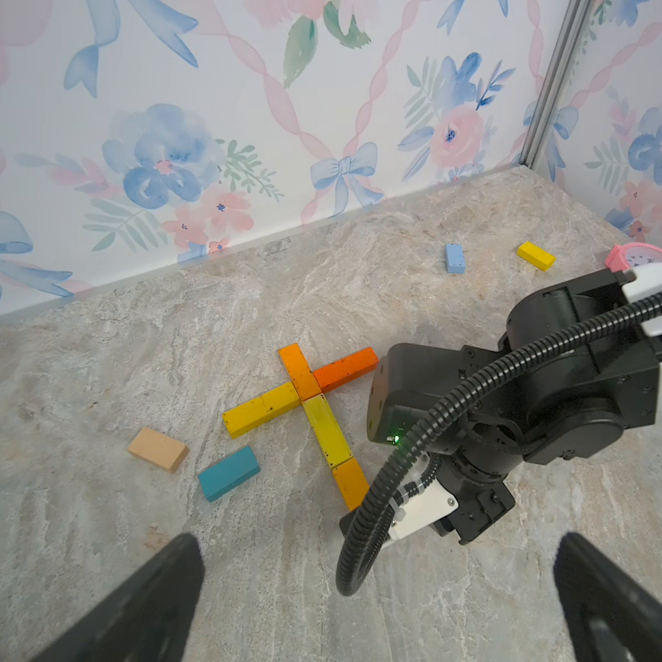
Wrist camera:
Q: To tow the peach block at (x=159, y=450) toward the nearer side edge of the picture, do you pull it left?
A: yes
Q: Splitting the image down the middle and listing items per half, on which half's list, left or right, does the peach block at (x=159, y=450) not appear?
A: right
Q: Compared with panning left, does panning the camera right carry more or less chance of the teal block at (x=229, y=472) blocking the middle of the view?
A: less
